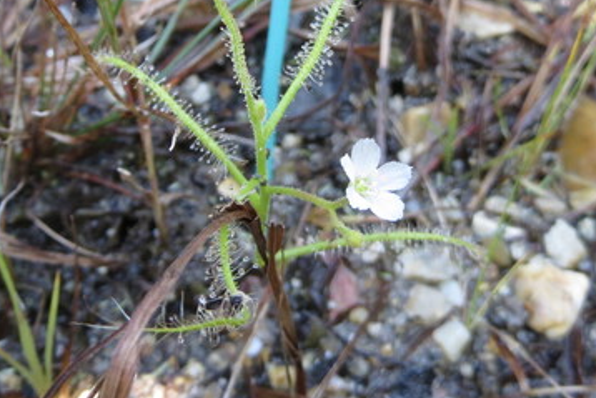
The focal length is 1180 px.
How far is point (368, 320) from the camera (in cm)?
19.4
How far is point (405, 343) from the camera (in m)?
0.20
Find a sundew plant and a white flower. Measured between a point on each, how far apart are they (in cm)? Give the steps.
Sundew plant: at (263, 127), depth ≈ 14.7 cm
White flower: at (375, 180), depth ≈ 15.8 cm
Offset across the image ≈ 1.6 cm
Depth offset = 15.8 − 14.7 = 1.1 cm
Straight-line distance = √(offset across the image² + depth offset²) = √(1.6² + 1.1²) = 1.9 cm
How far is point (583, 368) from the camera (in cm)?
19.8
